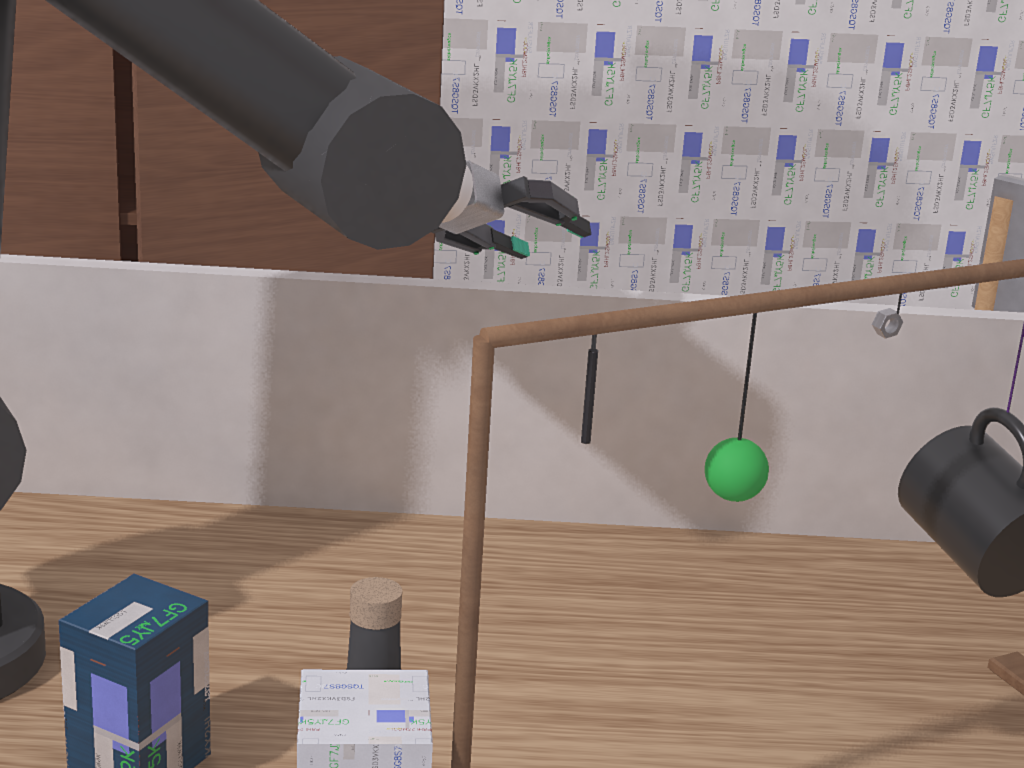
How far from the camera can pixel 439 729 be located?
122.8 centimetres

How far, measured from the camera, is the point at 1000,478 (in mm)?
1122

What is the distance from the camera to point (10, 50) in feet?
3.62

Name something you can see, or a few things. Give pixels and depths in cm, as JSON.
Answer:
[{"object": "box", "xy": [136, 678], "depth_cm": 108.1}]

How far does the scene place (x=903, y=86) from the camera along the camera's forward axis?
11.451ft

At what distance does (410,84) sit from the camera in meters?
1.94

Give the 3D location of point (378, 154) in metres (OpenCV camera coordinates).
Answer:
(-0.090, -0.155, 1.120)

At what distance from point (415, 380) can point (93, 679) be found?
0.47m

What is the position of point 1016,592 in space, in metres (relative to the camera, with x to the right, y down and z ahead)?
(0.348, 0.144, 1.145)

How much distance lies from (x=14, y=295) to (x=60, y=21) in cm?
55.2

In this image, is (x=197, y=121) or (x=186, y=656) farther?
(x=197, y=121)

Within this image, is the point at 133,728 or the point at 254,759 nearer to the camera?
the point at 133,728

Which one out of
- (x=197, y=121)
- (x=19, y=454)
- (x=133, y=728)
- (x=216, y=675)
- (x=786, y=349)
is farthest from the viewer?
(x=197, y=121)

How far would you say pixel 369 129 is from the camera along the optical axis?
1109 millimetres

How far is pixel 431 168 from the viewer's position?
1.14m

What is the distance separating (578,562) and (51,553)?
45.9 centimetres

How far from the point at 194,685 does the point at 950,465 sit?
0.54 metres

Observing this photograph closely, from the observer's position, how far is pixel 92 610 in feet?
3.65
